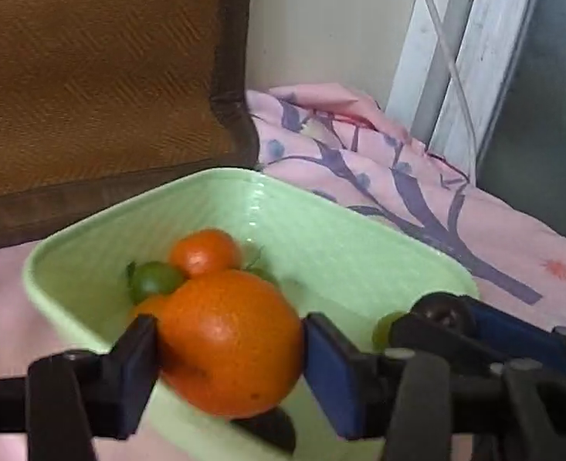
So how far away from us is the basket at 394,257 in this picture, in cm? 30.9cm
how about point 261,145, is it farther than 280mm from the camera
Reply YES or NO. YES
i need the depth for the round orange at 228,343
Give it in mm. 133mm
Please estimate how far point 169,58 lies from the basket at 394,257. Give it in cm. 23.3cm
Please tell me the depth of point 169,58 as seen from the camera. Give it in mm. 418mm
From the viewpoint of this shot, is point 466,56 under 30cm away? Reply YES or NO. NO
